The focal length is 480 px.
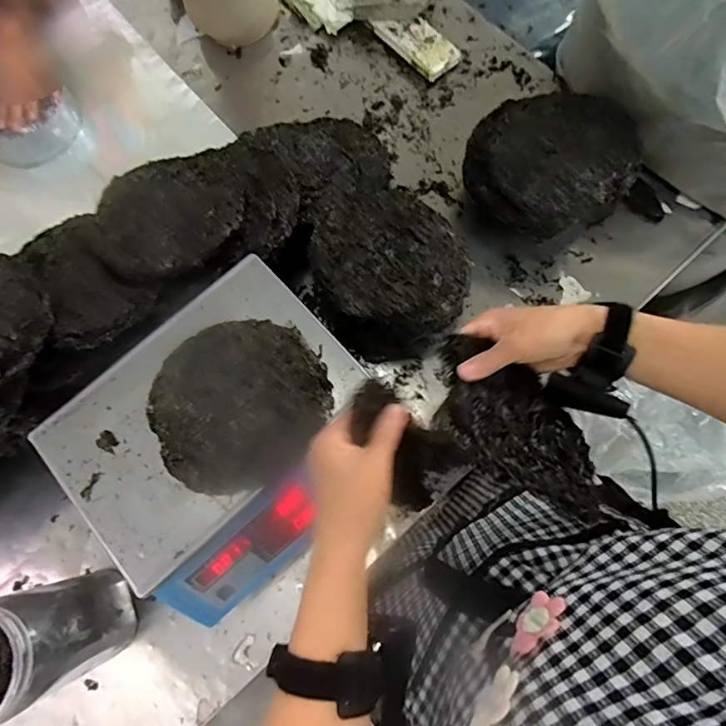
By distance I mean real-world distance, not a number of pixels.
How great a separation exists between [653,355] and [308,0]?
95.0 centimetres

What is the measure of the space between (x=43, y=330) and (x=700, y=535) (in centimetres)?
63.0

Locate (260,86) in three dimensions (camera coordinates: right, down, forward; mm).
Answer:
(-197, -530, 921)

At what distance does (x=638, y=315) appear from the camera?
0.394 meters

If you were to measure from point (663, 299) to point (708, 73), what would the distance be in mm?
721

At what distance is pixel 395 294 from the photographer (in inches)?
24.53

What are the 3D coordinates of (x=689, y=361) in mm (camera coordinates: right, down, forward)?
(253, -1, 373)

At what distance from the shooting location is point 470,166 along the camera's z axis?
72.3 cm

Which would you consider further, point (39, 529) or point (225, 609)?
point (39, 529)

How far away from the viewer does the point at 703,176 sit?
740 mm

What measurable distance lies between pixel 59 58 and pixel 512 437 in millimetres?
1243

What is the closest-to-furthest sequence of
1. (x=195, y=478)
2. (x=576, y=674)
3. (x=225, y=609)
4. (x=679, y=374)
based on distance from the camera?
(x=576, y=674) < (x=679, y=374) < (x=195, y=478) < (x=225, y=609)

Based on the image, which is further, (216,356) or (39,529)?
(39,529)

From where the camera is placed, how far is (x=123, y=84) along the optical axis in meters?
1.124

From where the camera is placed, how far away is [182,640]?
2.196 feet

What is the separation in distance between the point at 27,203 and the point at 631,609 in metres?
1.125

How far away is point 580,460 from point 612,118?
0.529 metres

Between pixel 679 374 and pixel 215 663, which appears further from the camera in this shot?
pixel 215 663

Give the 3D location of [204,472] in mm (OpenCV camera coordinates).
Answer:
(-172, 119, 521)

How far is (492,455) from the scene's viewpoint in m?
0.378

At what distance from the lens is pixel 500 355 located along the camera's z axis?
0.409 meters

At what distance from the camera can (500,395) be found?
1.360 ft

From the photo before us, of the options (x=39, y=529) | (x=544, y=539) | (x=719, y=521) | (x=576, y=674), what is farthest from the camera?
(x=719, y=521)
